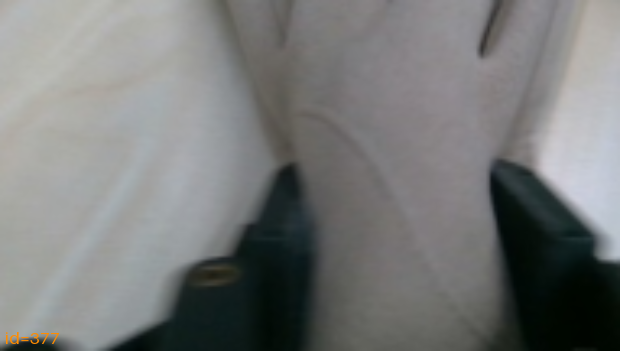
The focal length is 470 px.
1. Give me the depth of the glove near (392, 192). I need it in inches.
3.4 inches.
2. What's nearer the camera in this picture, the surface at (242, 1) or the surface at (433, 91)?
The surface at (433, 91).
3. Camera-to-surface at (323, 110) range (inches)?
3.7 inches.
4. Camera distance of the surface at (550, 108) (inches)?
5.1 inches.
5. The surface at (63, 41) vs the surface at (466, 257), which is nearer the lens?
The surface at (466, 257).
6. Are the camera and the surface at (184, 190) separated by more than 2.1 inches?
Yes.
